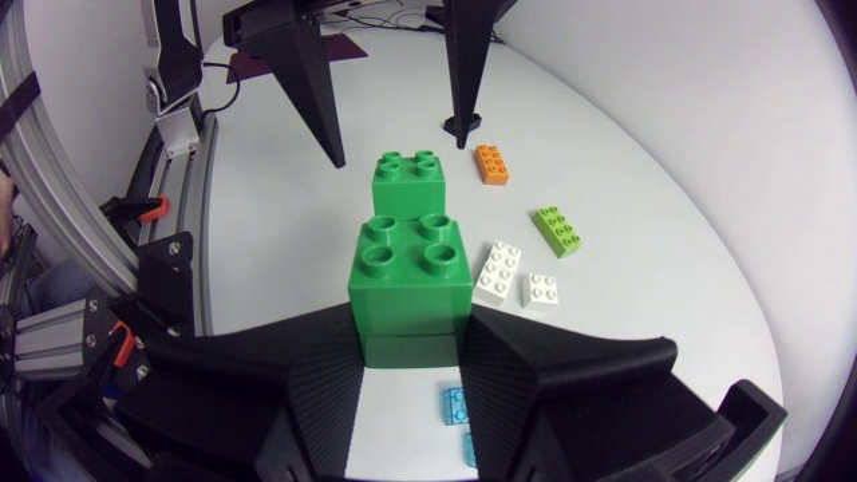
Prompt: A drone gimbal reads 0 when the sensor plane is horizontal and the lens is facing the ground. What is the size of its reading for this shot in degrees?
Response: 37

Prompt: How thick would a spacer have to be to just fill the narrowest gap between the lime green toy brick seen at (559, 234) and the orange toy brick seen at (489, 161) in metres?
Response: 0.063

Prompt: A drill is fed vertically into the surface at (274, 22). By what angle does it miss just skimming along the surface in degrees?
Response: 48

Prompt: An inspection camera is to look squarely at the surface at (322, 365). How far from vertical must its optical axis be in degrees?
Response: 82

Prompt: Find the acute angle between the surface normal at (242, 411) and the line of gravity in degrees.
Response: 41

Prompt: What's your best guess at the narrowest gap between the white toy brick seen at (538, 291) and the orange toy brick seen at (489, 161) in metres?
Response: 0.147

